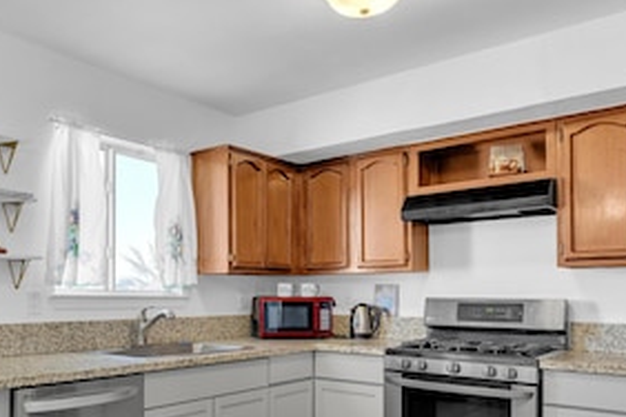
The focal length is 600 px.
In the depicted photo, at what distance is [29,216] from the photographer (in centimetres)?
284

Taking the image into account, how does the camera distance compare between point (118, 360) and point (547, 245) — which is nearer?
point (118, 360)

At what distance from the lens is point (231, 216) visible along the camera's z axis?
3.78 m

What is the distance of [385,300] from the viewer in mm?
4137

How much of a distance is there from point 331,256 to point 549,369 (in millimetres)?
1598

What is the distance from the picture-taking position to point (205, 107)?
13.8 feet

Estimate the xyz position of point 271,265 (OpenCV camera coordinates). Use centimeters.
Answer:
(-30, 39, 403)

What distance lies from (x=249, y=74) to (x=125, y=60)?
0.75 meters

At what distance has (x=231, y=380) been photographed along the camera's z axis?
2998 mm

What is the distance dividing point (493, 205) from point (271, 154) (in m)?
1.54

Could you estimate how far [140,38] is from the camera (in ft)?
10.1

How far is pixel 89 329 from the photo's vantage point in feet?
9.99

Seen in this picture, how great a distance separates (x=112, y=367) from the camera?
7.73ft

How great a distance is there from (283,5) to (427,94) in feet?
3.81

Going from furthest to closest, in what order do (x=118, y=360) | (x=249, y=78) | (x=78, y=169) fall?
(x=249, y=78)
(x=78, y=169)
(x=118, y=360)

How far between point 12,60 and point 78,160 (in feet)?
1.91

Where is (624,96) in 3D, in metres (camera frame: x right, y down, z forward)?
(1.46, -0.51, 3.28)

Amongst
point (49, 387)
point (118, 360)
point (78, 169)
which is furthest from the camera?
point (78, 169)

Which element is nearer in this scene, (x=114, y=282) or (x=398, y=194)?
(x=114, y=282)

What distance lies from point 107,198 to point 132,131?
45 centimetres

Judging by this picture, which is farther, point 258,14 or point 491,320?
point 491,320

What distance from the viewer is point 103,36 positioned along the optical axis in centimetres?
302

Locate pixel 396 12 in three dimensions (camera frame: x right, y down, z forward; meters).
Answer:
(0.35, -0.89, 3.04)
